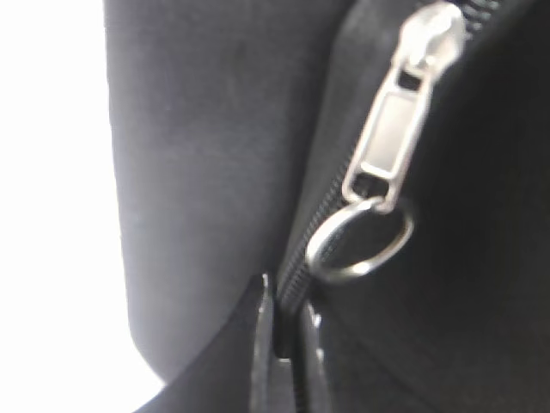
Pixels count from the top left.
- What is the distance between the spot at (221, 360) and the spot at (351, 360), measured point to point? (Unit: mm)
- 24 mm
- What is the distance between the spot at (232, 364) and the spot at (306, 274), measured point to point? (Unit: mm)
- 35 mm
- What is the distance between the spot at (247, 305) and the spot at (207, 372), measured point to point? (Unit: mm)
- 28 mm
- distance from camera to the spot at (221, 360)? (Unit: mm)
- 76 mm
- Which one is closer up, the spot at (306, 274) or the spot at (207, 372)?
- the spot at (207, 372)
